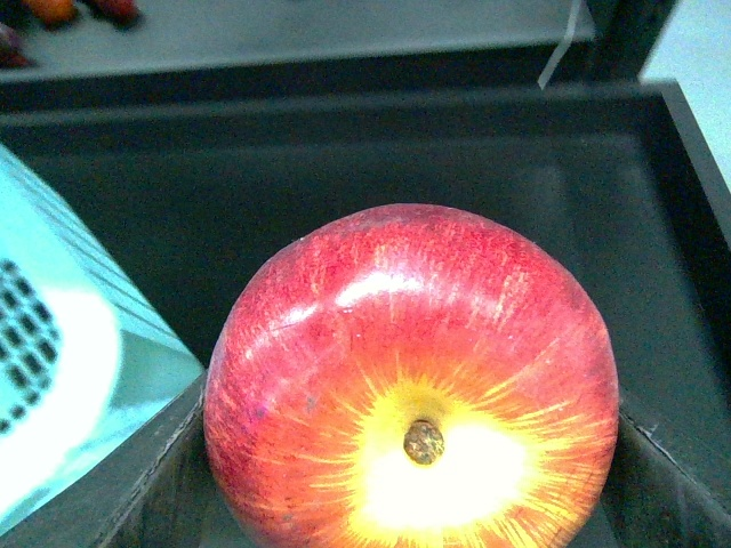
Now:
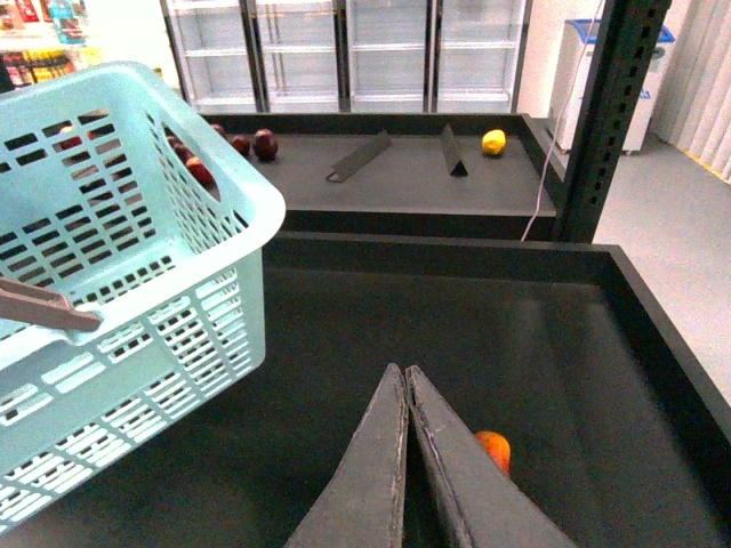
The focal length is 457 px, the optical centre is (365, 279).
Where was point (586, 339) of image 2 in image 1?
[619, 221]
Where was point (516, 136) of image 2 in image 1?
out of view
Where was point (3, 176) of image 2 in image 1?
out of view
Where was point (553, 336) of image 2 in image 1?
[579, 220]
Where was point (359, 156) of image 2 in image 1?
out of view
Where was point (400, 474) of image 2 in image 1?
on the gripper
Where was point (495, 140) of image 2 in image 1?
out of view
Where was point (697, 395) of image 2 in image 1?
out of view
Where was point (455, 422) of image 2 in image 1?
on the gripper
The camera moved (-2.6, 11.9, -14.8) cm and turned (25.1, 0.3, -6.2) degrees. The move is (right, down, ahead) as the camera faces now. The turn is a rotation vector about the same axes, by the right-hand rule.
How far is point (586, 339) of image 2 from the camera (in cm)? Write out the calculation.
Same point in image 1: (619, 221)
Lens distortion: small
With the camera's turn undone = (619, 221) rotated by (-25.1, -0.3, 6.2) degrees = (624, 456)
Disparity in y = 456 - 339 = 117 px
Pixels from centre = 456 - 279 = 177 px
Depth = (focal length * move down - pixels from centre * move ahead) / disparity = (457 * 11.9 - 177 * (-14.8)) / 117 = (5438.3 - (-2619.6)) / 117 = 8057.9 / 117 = 68.9 cm
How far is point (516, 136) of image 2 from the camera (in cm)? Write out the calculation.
Same point in image 1: out of view, so can't triangulate
Depth by eye: about 143.9 cm
